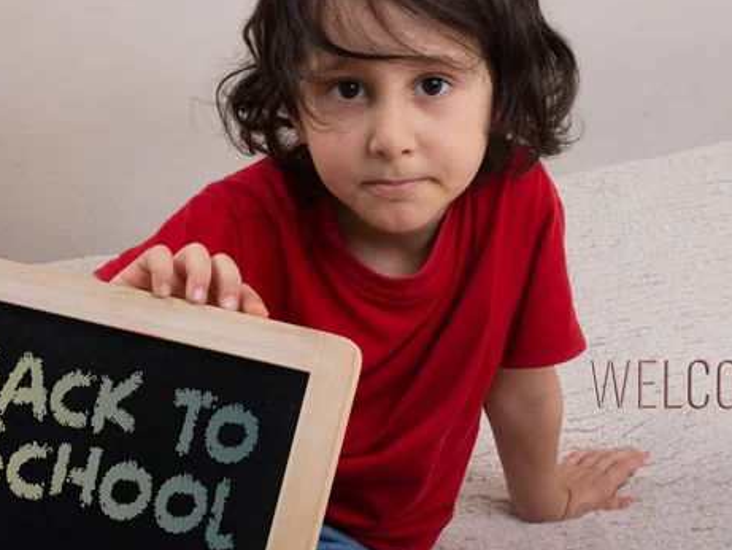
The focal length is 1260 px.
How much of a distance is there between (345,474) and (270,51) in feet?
1.23

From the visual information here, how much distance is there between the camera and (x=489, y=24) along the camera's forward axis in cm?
102

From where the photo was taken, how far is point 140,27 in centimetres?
211

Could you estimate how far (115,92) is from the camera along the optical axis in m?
2.14

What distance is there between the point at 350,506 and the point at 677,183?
821 millimetres

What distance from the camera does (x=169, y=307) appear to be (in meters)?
0.81

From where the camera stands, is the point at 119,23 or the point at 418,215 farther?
the point at 119,23

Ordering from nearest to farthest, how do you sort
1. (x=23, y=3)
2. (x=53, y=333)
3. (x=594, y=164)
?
1. (x=53, y=333)
2. (x=23, y=3)
3. (x=594, y=164)

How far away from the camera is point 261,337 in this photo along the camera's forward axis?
31.4 inches

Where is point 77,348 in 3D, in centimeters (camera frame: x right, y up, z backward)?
(-19, -5, -82)

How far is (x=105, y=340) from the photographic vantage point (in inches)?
32.1

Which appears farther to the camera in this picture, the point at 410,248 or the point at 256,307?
the point at 410,248

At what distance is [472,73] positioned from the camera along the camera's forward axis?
39.5 inches

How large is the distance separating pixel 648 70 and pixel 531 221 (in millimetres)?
1337

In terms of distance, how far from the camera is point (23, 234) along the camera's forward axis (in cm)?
217

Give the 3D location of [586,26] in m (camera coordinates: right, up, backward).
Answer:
(0.40, 0.45, -2.32)

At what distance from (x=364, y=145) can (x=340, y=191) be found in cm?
6

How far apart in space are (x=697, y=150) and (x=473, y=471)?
65 cm

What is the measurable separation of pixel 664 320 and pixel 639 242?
0.46 ft

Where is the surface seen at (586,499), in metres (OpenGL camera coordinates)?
(0.23, -0.23, -1.31)

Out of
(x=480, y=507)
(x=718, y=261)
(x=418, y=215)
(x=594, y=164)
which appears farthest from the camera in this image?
(x=594, y=164)

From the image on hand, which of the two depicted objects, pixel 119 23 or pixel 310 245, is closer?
pixel 310 245

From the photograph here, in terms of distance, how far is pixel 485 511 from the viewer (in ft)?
4.42
